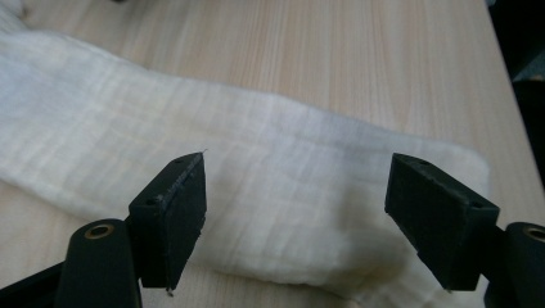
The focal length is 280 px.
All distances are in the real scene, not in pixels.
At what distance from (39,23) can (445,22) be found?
0.814ft

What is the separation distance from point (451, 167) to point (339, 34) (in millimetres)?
98

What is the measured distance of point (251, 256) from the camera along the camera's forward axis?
0.380 ft

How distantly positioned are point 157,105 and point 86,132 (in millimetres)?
36

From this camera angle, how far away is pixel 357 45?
16.5cm

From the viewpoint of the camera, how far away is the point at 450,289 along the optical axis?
7.1cm

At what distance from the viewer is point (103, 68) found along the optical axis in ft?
0.495

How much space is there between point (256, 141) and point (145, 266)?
0.267 feet

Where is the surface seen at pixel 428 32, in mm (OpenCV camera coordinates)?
(99, -76, 173)

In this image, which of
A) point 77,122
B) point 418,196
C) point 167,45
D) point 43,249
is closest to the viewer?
point 418,196

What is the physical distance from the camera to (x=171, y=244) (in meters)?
0.068

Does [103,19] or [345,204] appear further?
[103,19]

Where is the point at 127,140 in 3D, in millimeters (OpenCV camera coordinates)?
(-69, -6, 134)

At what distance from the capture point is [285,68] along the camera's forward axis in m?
0.156

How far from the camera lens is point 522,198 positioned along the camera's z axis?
0.433ft

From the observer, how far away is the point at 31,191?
0.402ft

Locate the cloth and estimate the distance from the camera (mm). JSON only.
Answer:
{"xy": [257, 186], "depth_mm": 128}

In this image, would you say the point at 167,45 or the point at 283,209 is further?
the point at 167,45
